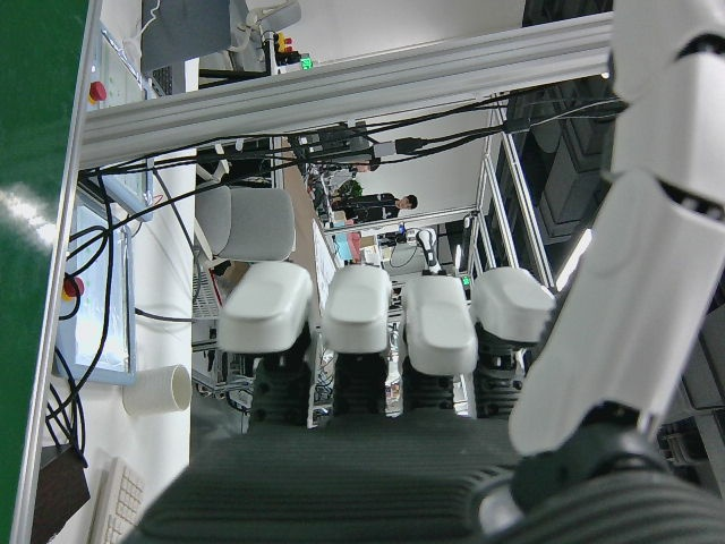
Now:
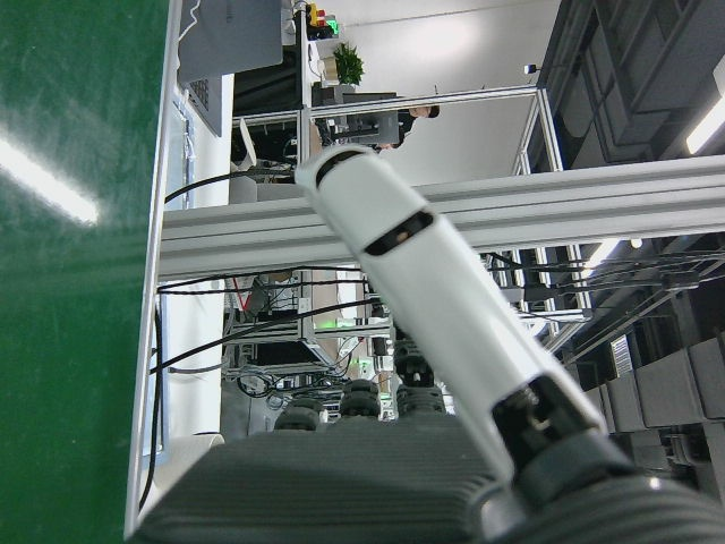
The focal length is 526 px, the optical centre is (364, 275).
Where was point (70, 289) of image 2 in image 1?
[13, 60]
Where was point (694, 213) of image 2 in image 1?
[518, 69]
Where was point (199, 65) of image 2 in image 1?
[163, 56]
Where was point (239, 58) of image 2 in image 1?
[194, 48]
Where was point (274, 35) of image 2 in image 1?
[223, 28]
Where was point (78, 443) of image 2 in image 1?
[18, 156]
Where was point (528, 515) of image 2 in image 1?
on the gripper
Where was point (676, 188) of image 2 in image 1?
[503, 52]
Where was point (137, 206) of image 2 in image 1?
[69, 45]
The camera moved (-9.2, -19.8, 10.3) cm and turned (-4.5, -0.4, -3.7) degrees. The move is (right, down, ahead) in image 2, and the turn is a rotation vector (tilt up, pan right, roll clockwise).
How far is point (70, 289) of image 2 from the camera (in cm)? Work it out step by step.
Same point in image 1: (13, 60)
Lens distortion: small
Without the rotation = (13, 60) rotated by (4.5, 0.4, 3.7) degrees = (21, -12)
Parallax in y = -12 - 289 = -301 px
Pixels from centre = -12 - 275 = -287 px
Depth = (focal length * move down - pixels from centre * move ahead) / parallax = (526 * (-19.8) - (-287) * 10.3) / (-301) = (-10414.8 - (-2956.1)) / (-301) = -7458.7 / (-301) = 24.8 cm
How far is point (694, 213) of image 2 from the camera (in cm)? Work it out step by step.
Same point in image 1: (518, 69)
Lens distortion: small
Without the rotation = (518, 69) rotated by (4.5, 0.4, 3.7) degrees = (542, 30)
Parallax in y = 30 - 213 = -183 px
Pixels from centre = 30 - 275 = -245 px
Depth = (focal length * move down - pixels from centre * move ahead) / parallax = (526 * (-19.8) - (-245) * 10.3) / (-183) = (-10414.8 - (-2523.5)) / (-183) = -7891.3 / (-183) = 43.1 cm
